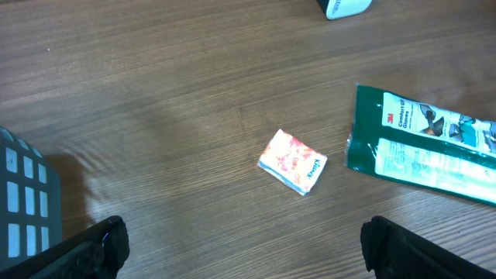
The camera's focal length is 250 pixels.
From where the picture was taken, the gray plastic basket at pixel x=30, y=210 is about 9.6 inches away.
